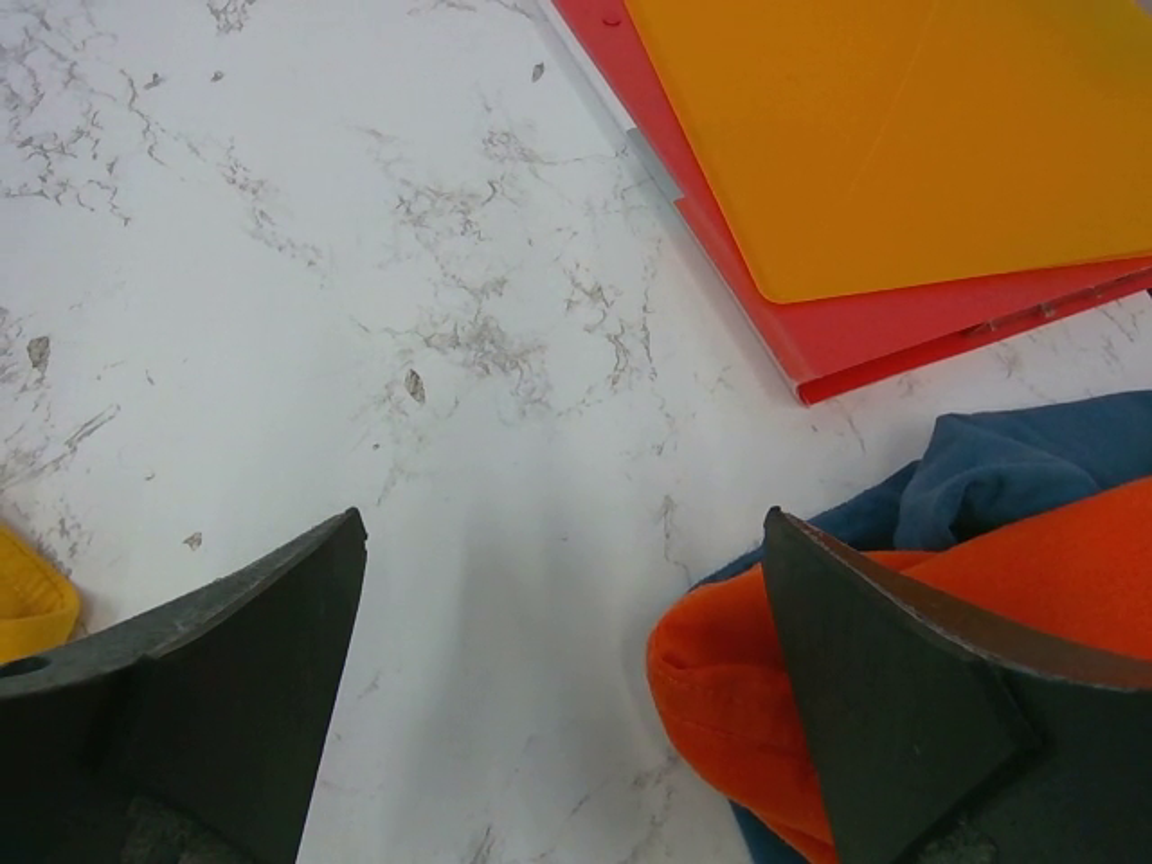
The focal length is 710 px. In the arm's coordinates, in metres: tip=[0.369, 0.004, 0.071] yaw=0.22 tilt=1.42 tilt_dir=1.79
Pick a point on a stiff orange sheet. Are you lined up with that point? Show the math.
Stiff orange sheet: pixel (886, 144)
Spot straight below the gripper: (558, 615)
Offset right in the image ~ 0.128 m
Offset up in the image ~ 0.178 m
Image right, in the arm's axes = (cos(yaw), sin(yaw)) = (cos(0.22), sin(0.22)) = (0.976, 0.218)
Image up, in the arm's axes = (-sin(yaw), cos(yaw)) = (-0.218, 0.976)
Move = offset right * image right + offset up * image up = 0.128 * (0.976, 0.218) + 0.178 * (-0.218, 0.976) = (0.086, 0.202) m
Goal = tip + move = (0.369, 0.004) + (0.086, 0.202) = (0.455, 0.206) m
Distance to move = sqrt(0.086**2 + 0.202**2) = 0.220 m
Lined up (within 0.02 m)? 0.220 >= 0.02, so no
